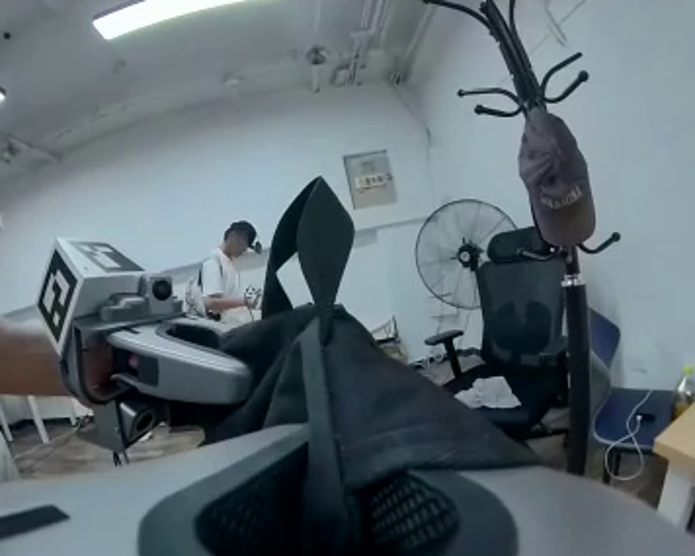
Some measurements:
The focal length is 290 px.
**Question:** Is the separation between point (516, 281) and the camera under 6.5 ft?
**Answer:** yes

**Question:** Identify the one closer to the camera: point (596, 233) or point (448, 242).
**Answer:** point (596, 233)

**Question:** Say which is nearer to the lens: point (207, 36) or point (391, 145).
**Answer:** point (207, 36)

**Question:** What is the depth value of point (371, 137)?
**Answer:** 9.3 ft

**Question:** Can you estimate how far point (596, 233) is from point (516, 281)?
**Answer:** 1.7 ft

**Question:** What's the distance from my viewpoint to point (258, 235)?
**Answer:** 8.8 ft

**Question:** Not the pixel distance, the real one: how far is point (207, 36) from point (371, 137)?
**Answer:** 5.8 ft

